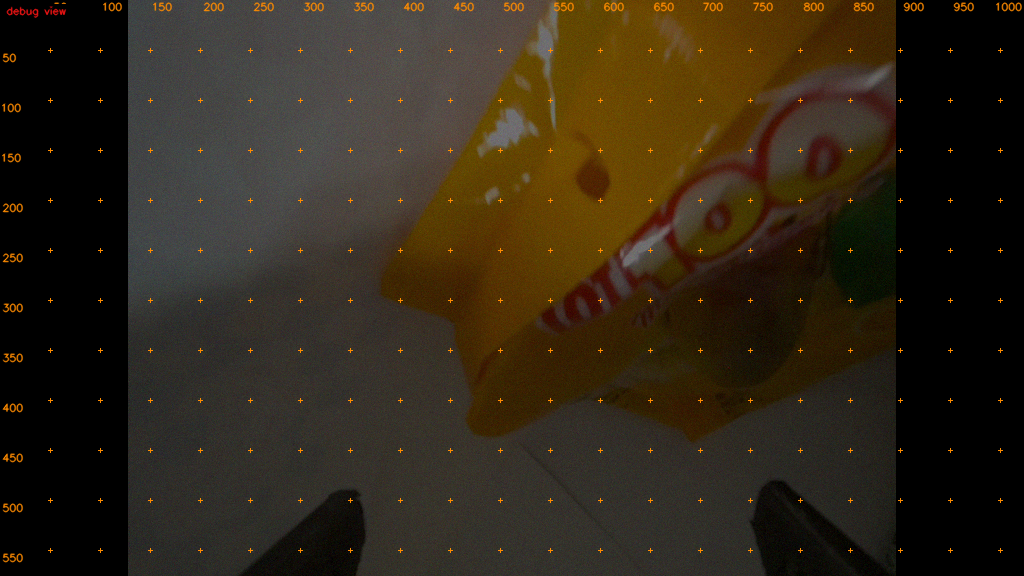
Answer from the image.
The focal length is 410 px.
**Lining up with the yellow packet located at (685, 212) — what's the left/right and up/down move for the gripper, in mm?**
right by 23 millimetres; up by 65 millimetres

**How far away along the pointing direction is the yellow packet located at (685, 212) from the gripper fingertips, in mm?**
6 millimetres

